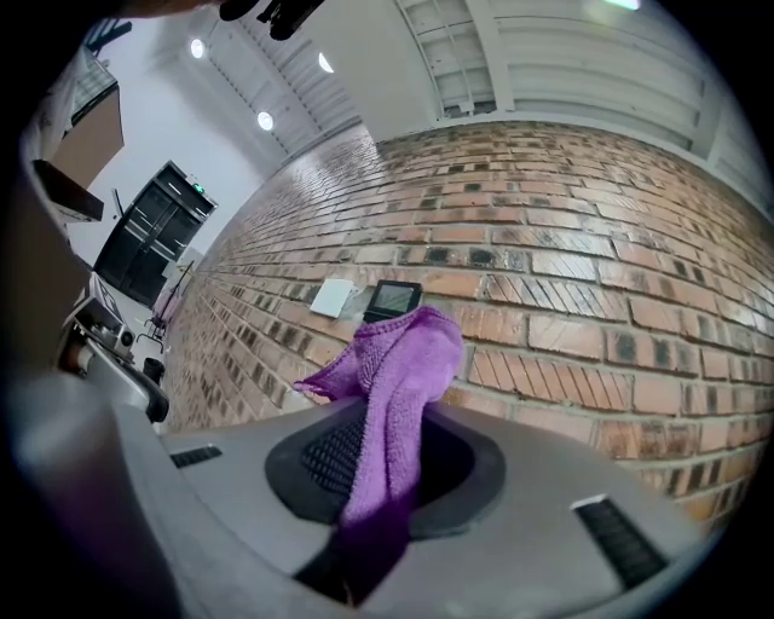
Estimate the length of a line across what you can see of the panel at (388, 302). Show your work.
Real size ≈ 9.2 cm
Opposite edges: (369, 302), (419, 302)
Apparent size = 419 − 369 = 50 px
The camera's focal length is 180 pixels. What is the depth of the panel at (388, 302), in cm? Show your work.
Distance = focal length × real size ÷ apparent size = 180 × 9.2 ÷ 50 = 33.1 cm
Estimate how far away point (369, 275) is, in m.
0.389
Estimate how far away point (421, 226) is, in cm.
39.4
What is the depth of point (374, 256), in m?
0.410
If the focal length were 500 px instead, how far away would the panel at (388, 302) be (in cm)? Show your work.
Distance = focal length × real size ÷ apparent size = 500 × 9.2 ÷ 50 = 92.0 cm
